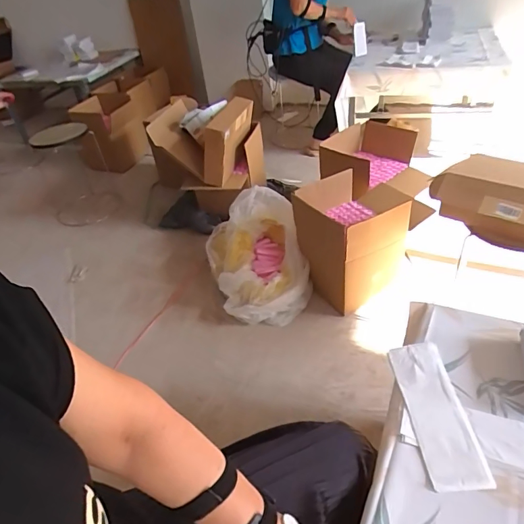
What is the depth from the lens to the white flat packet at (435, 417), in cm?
69.1
